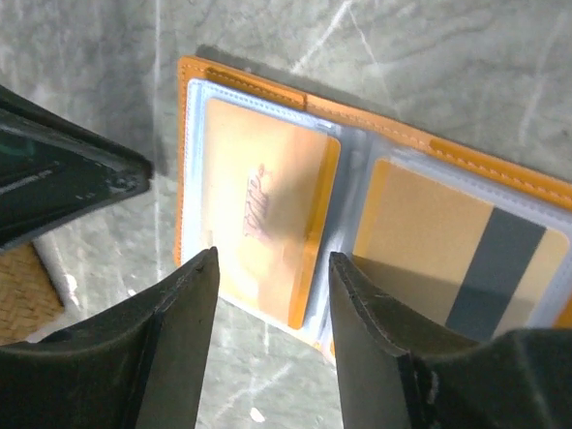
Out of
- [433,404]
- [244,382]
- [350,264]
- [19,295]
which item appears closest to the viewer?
[433,404]

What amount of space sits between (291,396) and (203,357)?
100mm

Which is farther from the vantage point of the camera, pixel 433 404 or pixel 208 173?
pixel 208 173

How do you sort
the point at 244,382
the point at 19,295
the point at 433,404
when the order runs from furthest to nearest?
the point at 19,295 → the point at 244,382 → the point at 433,404

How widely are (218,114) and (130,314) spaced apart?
3.48 inches

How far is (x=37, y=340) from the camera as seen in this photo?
0.344 m

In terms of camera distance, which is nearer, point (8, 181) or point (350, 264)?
point (350, 264)

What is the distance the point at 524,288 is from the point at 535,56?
6.1 cm

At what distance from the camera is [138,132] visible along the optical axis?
0.669 ft

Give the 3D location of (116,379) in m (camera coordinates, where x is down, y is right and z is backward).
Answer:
(0.025, -0.026, -0.064)

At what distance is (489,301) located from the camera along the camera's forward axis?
0.121 meters

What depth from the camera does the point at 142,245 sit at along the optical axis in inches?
9.40

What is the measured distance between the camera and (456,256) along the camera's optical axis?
122 millimetres

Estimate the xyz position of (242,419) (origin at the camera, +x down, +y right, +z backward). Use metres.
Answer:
(0.119, -0.025, -0.245)

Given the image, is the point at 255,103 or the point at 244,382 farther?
the point at 244,382

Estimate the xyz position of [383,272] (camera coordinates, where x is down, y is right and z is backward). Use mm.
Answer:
(19, 32, -137)

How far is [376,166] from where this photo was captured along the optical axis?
127 millimetres

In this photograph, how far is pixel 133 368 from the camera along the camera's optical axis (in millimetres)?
71

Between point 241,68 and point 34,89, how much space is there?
0.163 metres

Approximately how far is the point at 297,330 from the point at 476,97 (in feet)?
0.367

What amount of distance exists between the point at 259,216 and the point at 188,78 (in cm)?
6.3

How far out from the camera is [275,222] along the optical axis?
6.23 inches

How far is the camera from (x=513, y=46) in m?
0.105
